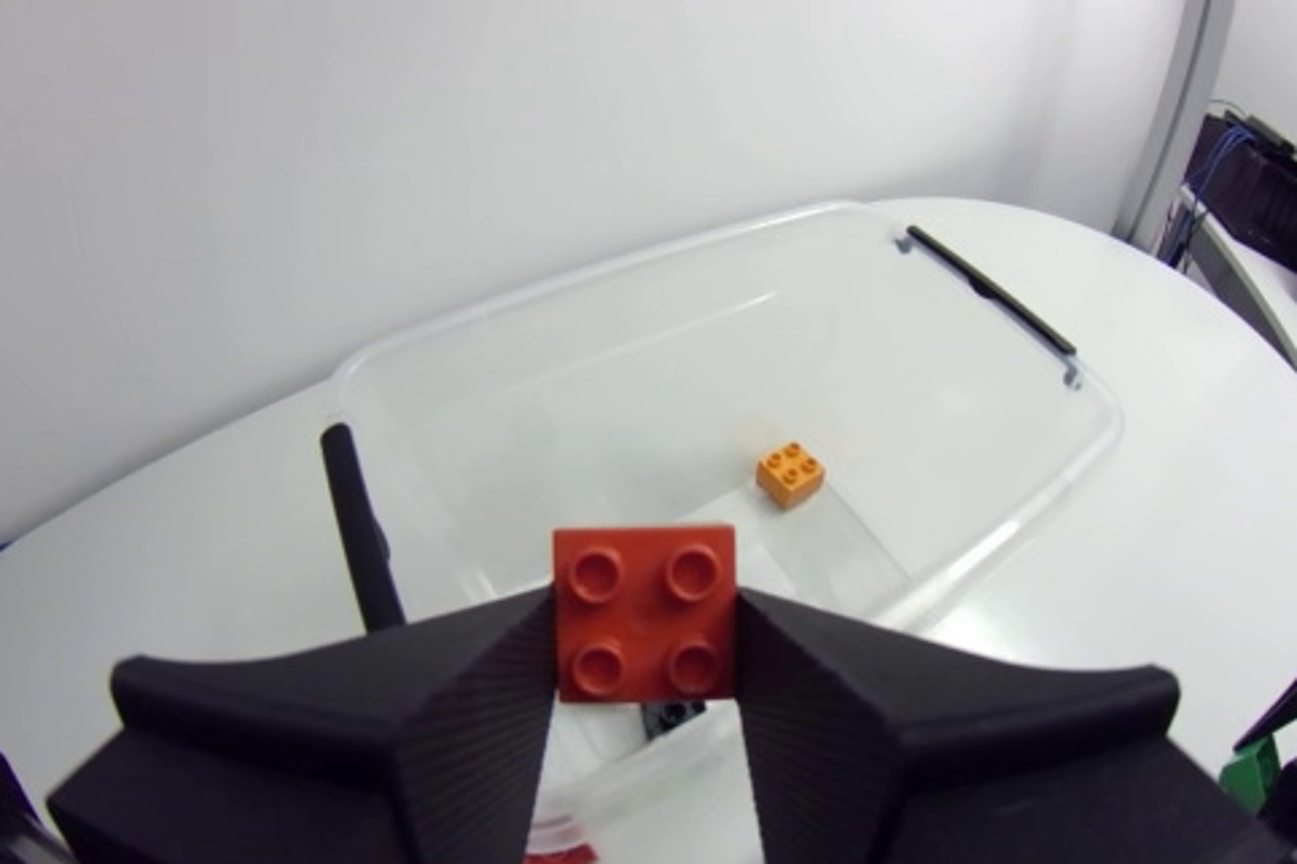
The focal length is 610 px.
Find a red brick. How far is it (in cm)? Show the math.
Location: (647, 612)
Edge pixels: (644, 526), (644, 703)
Span in the image = 703 - 526 = 177 px
Real span ≈ 3.1 cm
Depth = focal length · real span / span in the image = 610 · 3.1 / 177 = 10.7 cm
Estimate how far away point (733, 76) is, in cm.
48.5
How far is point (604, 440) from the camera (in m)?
0.308
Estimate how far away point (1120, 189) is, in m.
1.059
